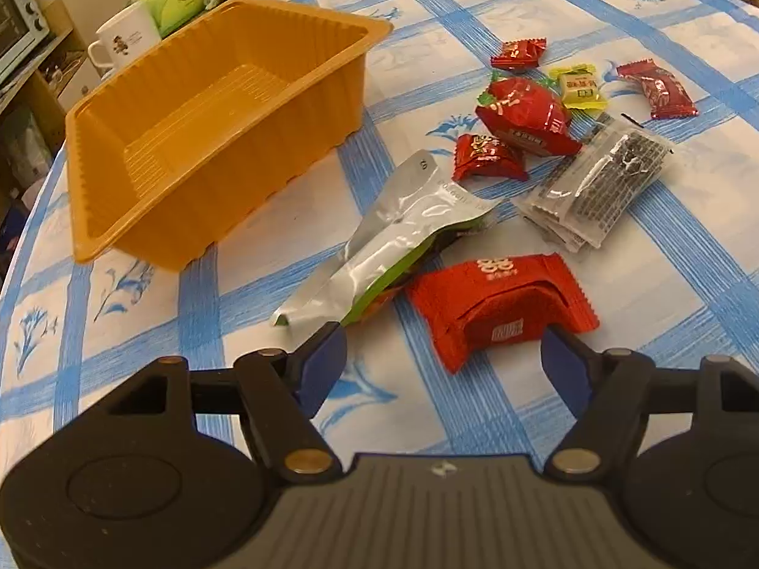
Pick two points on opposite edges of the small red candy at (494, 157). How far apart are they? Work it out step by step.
True span ≈ 3.6 cm
Endpoints: (454, 157), (522, 157)
Span in pixels = 522 - 454 = 68 px
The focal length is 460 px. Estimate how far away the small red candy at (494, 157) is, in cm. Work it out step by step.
Distance from the camera = focal length × true span / span in pixels = 460 × 3.6 / 68 = 24.4 cm
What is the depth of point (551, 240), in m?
0.208
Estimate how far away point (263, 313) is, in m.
0.210
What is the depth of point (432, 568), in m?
0.041
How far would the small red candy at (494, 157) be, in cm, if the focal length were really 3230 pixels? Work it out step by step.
Distance from the camera = focal length × true span / span in pixels = 3230 × 3.6 / 68 = 171.0 cm
